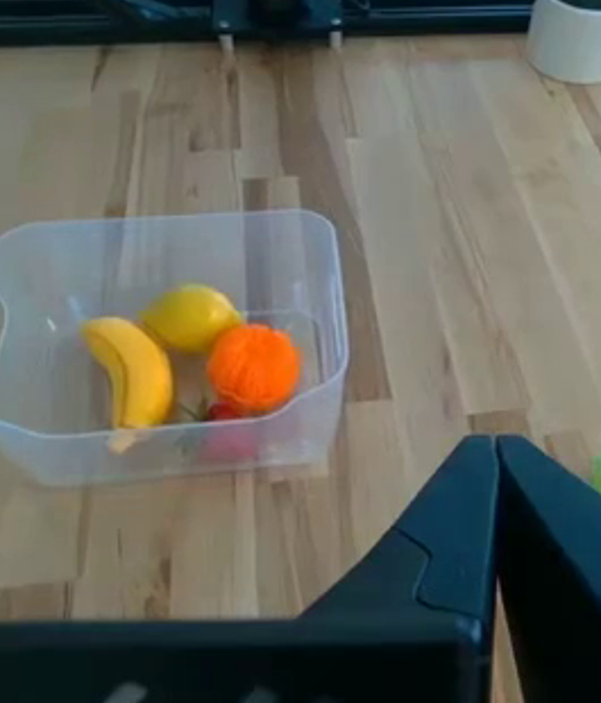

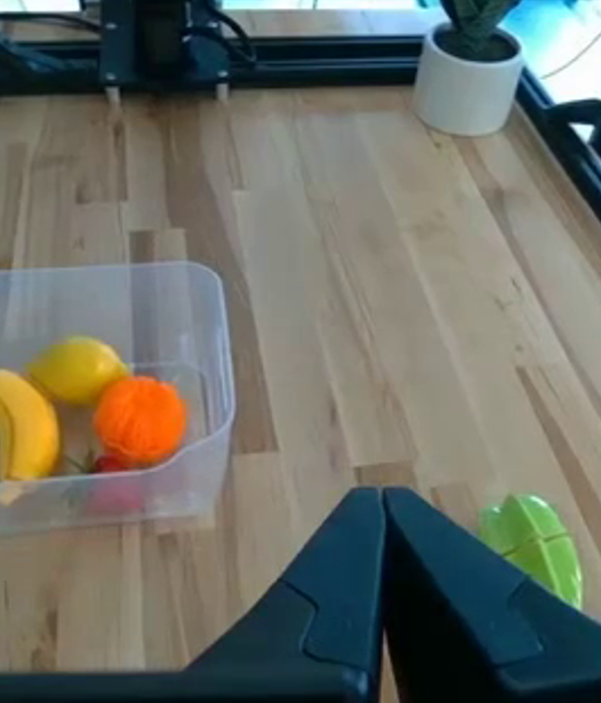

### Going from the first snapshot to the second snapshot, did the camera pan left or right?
Right

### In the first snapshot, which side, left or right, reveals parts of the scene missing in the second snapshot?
Left

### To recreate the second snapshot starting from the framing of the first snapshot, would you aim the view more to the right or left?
Right

